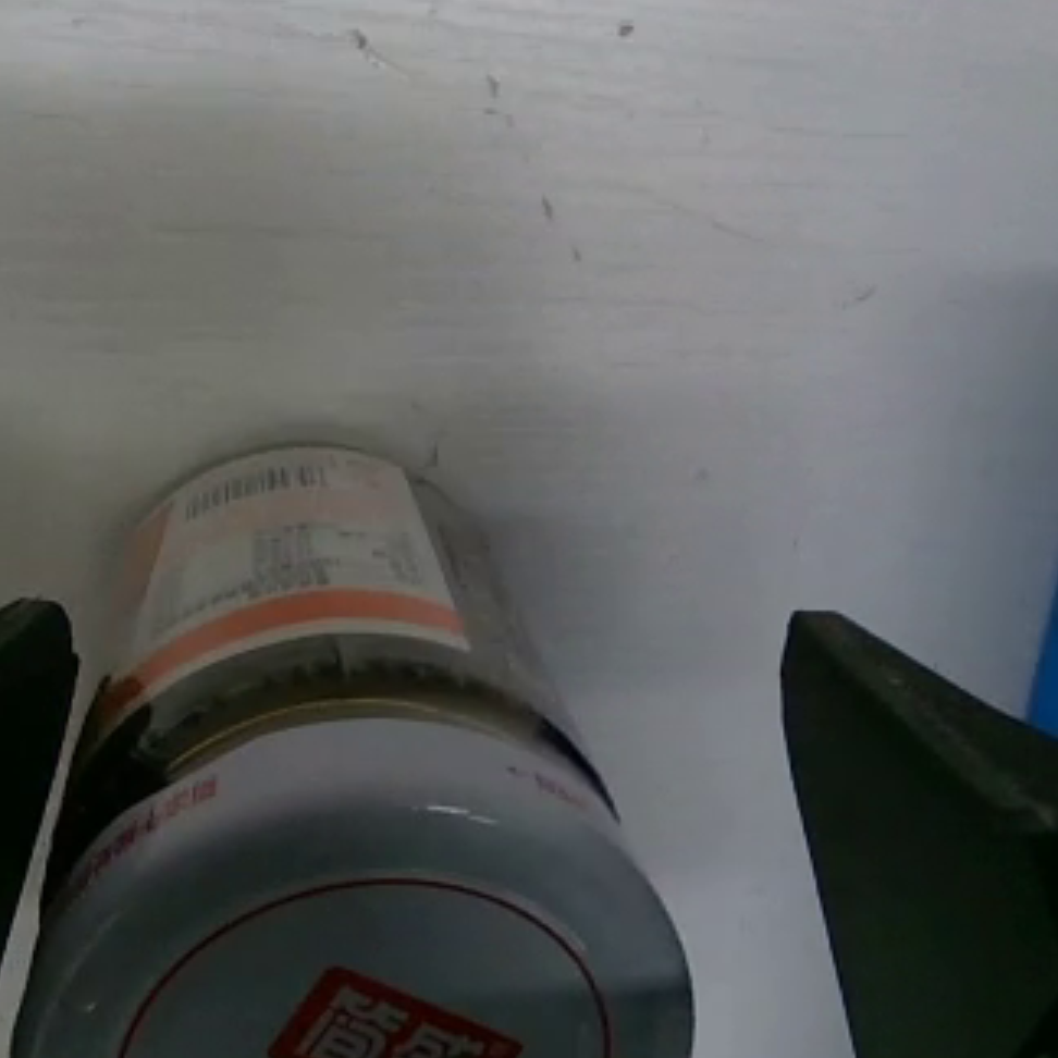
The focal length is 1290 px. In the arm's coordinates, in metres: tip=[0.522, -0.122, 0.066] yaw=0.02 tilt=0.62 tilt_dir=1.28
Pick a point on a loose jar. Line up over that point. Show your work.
Loose jar: at (360, 971)
Spot straight below the gripper: (419, 636)
Gap right in the image: about -0.012 m
Gap up in the image: about -0.012 m
Image right, in the arm's axes = (cos(yaw), sin(yaw)) = (cos(0.02), sin(0.02)) = (1.000, 0.020)
Image up, in the arm's axes = (-sin(yaw), cos(yaw)) = (-0.020, 1.000)
Move = gap right * image right + gap up * image up = -0.012 * (1.000, 0.020) + (-0.012) * (-0.020, 1.000) = (-0.012, -0.012) m
Goal = tip + move = (0.522, -0.122) + (-0.012, -0.012) = (0.510, -0.134) m
Length of the move = sqrt((-0.012)^2 + (-0.012)^2) = 0.017 m
Lined up before moving (within 0.02 m)? 0.017 < 0.02, so yes
